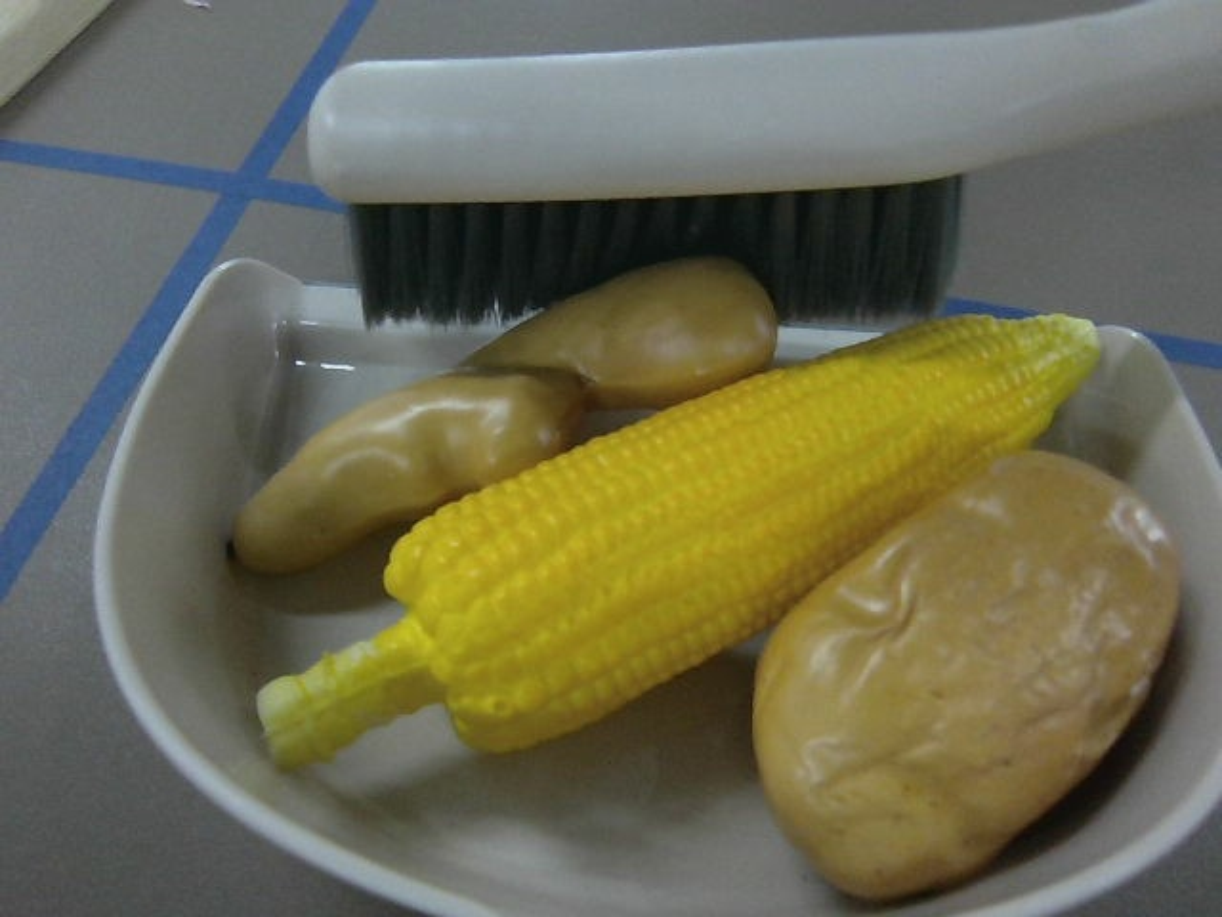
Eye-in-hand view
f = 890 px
If I put my fingers on the right side of the yellow corn cob, from the camera's view, are they between the yellow corn cob and the brown potato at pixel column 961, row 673?
Yes
If someone behind the camera can't find the brown potato, should I say check to the left or right of the yellow corn cob?
Right
